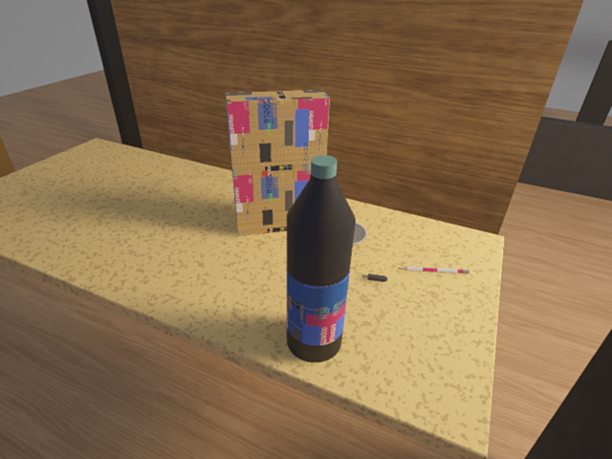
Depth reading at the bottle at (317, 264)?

Depth: 49.5 centimetres.

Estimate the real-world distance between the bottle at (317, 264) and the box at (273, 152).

Around 34.7 centimetres.

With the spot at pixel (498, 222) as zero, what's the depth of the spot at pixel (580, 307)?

I'd say 76.8 centimetres.

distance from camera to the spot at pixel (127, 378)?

The depth is 148.3 centimetres.

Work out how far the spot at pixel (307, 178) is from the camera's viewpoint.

Estimated at 82.1 centimetres.

